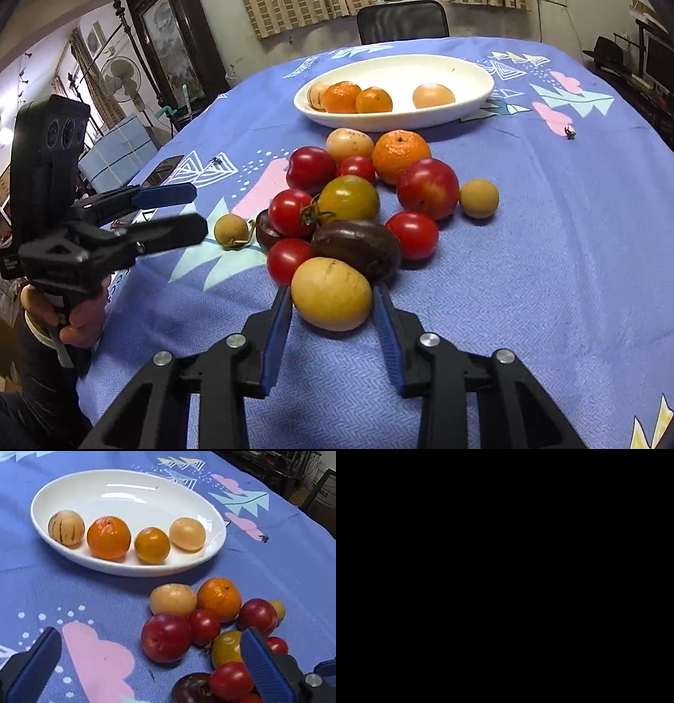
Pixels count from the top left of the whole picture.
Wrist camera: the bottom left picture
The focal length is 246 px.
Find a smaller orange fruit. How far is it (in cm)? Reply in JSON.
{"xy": [152, 546], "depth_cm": 24.6}
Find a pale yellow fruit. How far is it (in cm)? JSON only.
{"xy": [186, 535], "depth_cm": 28.5}
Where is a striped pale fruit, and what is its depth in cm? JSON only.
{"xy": [67, 528], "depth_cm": 24.3}
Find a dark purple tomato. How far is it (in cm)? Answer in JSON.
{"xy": [196, 699], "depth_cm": 14.5}
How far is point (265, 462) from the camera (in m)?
1.244
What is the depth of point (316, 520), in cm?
122.9
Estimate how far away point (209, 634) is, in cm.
19.4
